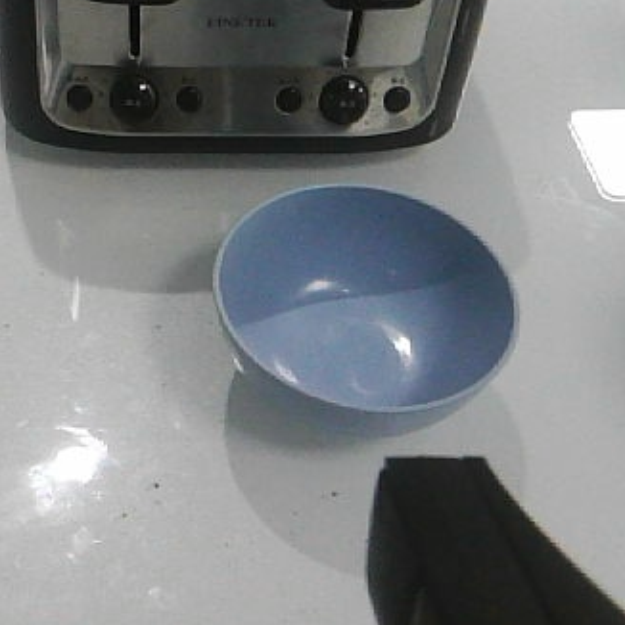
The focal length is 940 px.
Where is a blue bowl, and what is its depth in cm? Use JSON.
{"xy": [369, 298], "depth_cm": 47.4}
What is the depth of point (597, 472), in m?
0.42
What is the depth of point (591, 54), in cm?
63.6
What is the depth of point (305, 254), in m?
0.47
